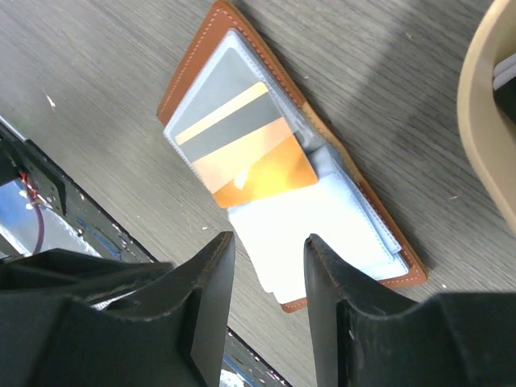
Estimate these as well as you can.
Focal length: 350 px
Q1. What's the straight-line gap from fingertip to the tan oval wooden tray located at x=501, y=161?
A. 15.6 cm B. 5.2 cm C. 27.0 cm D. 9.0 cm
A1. D

